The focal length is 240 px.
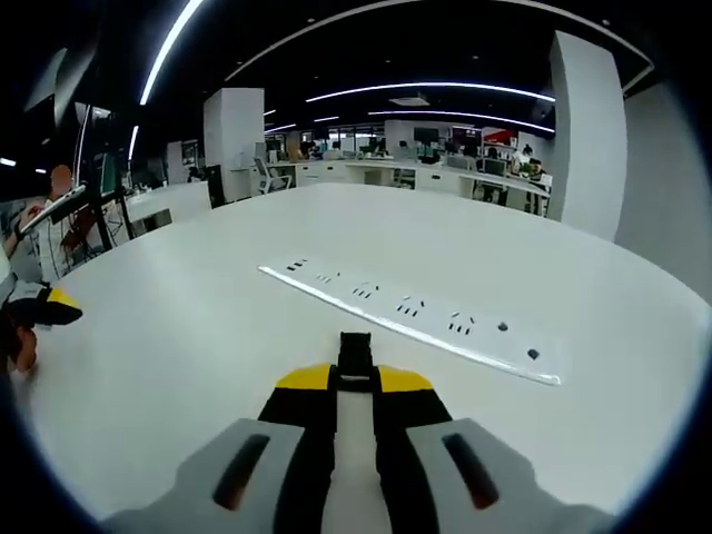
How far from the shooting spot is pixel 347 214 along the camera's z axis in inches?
18.45

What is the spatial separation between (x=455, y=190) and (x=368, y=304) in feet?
6.723

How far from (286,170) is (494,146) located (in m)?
4.336

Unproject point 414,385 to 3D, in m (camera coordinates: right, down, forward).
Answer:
(0.026, 0.052, 0.088)

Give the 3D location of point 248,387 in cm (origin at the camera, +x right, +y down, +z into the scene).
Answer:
(-6.3, 7.3, 11.4)

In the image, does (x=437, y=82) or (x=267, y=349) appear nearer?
(x=267, y=349)

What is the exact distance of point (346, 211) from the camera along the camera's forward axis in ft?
1.585

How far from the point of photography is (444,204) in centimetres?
59.3

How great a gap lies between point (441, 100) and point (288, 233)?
5528mm

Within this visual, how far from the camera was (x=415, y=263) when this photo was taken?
0.264 m

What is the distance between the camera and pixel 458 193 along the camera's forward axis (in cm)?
189.5

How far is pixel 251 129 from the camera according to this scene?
3.996 meters

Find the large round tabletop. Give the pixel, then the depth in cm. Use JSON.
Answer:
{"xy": [201, 334], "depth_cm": 15.0}

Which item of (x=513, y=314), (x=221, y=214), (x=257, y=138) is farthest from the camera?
(x=257, y=138)

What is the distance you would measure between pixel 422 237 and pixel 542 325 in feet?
0.739

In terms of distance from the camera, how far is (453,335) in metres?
0.154

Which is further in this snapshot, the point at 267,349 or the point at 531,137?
the point at 531,137

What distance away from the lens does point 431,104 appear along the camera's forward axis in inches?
163.02

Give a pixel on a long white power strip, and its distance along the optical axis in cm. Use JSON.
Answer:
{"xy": [412, 326], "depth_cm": 16.6}
